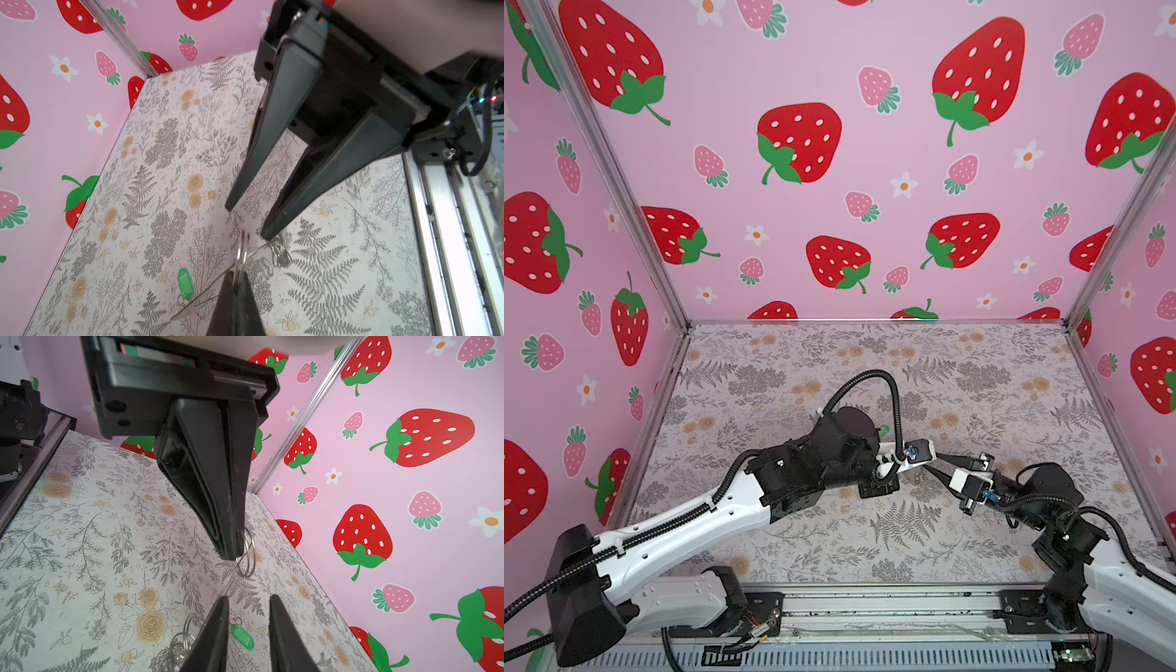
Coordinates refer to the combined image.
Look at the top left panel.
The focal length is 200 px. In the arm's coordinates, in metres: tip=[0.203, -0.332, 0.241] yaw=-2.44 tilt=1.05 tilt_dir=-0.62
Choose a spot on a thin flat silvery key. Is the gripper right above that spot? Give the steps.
Thin flat silvery key: at (195, 303)
Spot straight below the gripper: (301, 288)
Offset right in the picture ≈ -0.170 m
Offset up in the picture ≈ -0.017 m
Picture right, in the arm's axes = (cos(yaw), sin(yaw)) = (cos(-2.44), sin(-2.44)) = (-0.764, -0.645)
Picture up, in the arm's axes = (-sin(yaw), cos(yaw)) = (0.645, -0.764)
Move = offset right × picture right + offset up × picture up = -0.170 × (-0.764, -0.645) + (-0.017) × (0.645, -0.764) = (0.119, 0.123) m
Goal = tip + move = (0.203, -0.332) + (0.119, 0.123) = (0.322, -0.209) m
Distance to move = √(0.119² + 0.123²) = 0.171 m
Lined up (within 0.02 m)? 0.171 ≥ 0.02, so no
